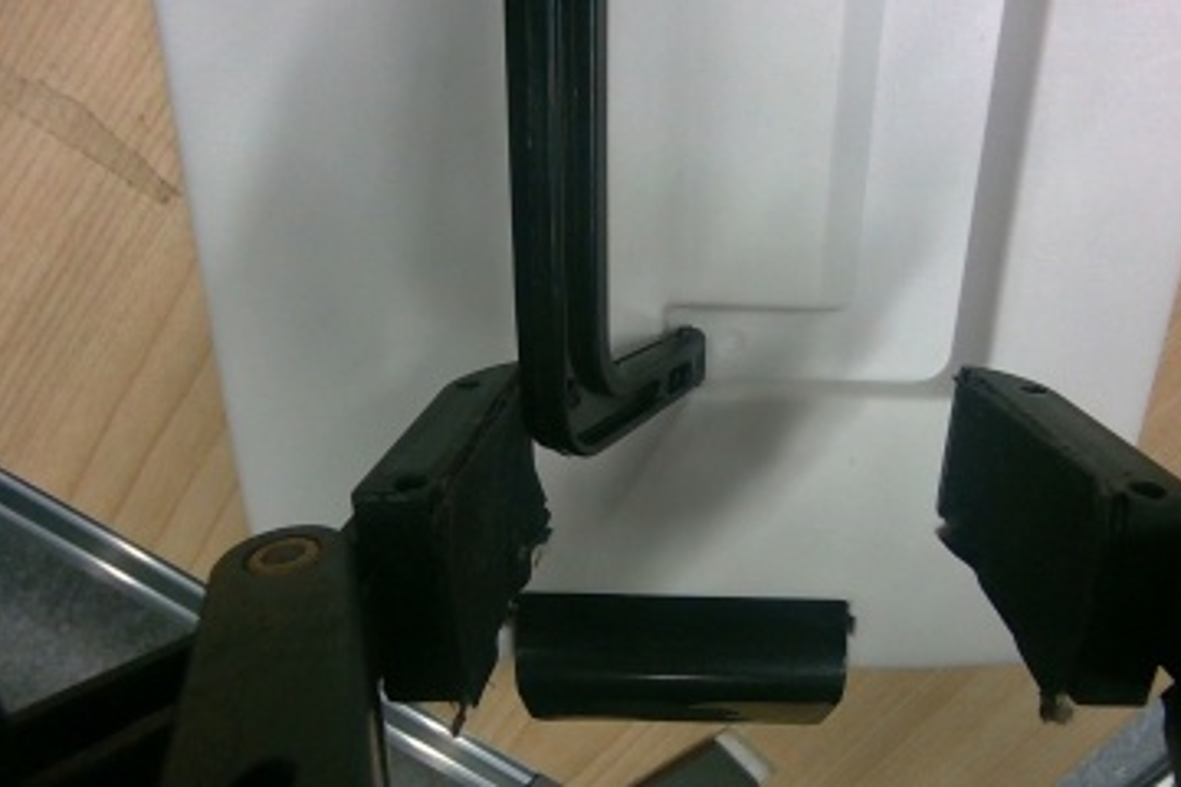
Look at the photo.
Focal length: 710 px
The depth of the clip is 0.15 metres.
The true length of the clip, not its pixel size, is 0.07 metres.
